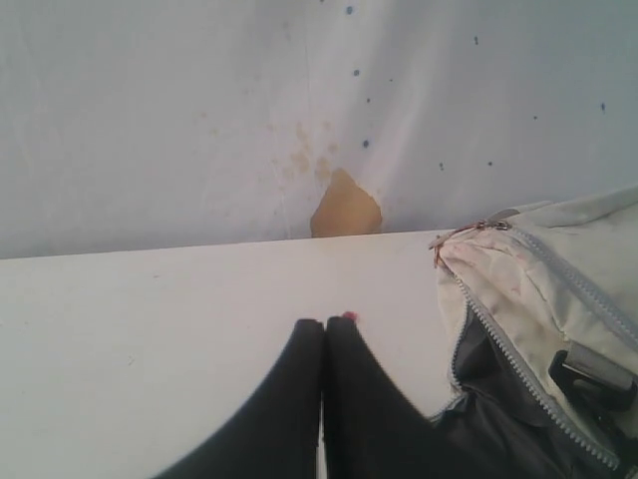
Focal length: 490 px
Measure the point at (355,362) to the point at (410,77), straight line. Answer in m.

0.677 metres.

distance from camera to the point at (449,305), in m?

0.451 metres.

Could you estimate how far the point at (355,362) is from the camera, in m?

0.092 metres.

